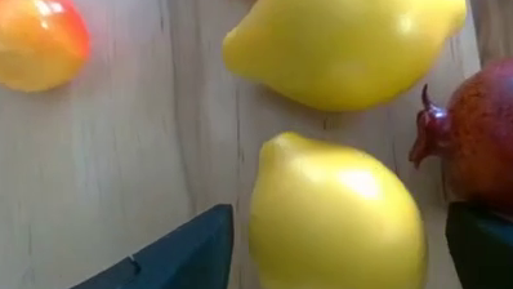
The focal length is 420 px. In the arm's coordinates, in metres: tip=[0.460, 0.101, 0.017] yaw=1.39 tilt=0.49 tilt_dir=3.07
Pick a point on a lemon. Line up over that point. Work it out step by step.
Lemon: at (337, 240)
Where the gripper would land: (348, 215)
Gap right in the image ≈ -0.003 m
Gap up in the image ≈ -0.004 m
Image right, in the arm's axes = (cos(yaw), sin(yaw)) = (cos(1.39), sin(1.39)) = (0.180, 0.984)
Image up, in the arm's axes = (-sin(yaw), cos(yaw)) = (-0.984, 0.180)
Move = gap right × image right + gap up × image up = -0.003 × (0.180, 0.984) + (-0.004) × (-0.984, 0.180) = (0.003, -0.004) m
Target = tip + move = (0.460, 0.101) + (0.003, -0.004) = (0.463, 0.097) m
Distance to move = √(0.003² + (-0.004)²) = 0.005 m
Lined up before the move (within 0.02 m)? 0.005 < 0.02, so yes
